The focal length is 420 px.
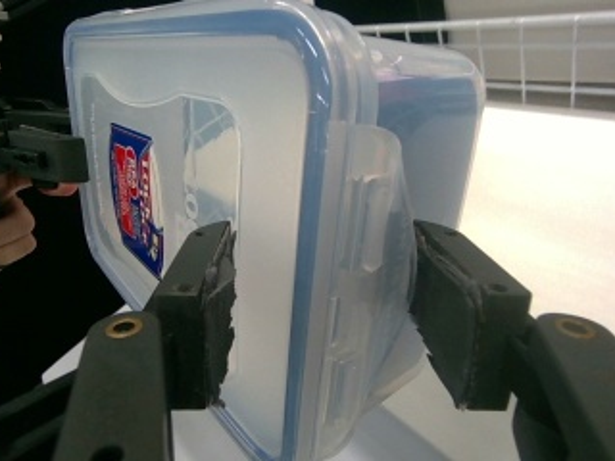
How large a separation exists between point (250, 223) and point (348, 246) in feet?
0.085

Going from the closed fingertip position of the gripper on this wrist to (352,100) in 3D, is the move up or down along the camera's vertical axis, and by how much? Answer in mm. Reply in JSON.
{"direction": "up", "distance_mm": 30}

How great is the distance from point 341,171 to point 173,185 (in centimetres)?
10.0

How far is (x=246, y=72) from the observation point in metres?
0.090

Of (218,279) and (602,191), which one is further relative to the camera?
(602,191)

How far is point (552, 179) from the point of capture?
1.569ft

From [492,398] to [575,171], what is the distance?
48.9 centimetres

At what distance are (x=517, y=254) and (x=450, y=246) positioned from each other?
37.1 centimetres

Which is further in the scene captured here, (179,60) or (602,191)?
(602,191)

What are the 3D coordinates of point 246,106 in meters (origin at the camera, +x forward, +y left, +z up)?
(0.093, 0.014, 0.028)

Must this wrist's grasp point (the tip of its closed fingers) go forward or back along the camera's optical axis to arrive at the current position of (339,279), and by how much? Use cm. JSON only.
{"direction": "back", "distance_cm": 2.7}

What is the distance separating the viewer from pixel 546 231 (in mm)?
428

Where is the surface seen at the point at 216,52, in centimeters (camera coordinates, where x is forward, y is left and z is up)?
(9.8, 2.2, 4.2)

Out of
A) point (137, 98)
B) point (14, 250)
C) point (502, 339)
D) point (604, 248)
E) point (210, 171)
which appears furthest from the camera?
point (604, 248)

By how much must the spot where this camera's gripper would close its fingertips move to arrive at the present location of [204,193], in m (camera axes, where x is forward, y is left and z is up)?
(0.017, 0.035, 0.018)

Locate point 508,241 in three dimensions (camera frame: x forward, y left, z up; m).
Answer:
(0.432, -0.202, -0.011)

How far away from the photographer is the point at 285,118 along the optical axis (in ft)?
0.273

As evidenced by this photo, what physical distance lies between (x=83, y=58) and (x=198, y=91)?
132 millimetres

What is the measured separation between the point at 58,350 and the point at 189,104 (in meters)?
1.466

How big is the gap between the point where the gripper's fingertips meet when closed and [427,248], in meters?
0.031

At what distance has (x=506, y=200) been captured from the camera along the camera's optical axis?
47.8 centimetres

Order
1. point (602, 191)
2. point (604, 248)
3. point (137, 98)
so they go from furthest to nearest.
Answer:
point (602, 191) > point (604, 248) > point (137, 98)

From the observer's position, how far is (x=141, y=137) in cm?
17.6

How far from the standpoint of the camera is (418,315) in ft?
0.308

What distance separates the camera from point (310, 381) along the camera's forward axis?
0.090 meters

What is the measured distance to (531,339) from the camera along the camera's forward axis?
6.8 centimetres

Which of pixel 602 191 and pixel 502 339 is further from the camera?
pixel 602 191
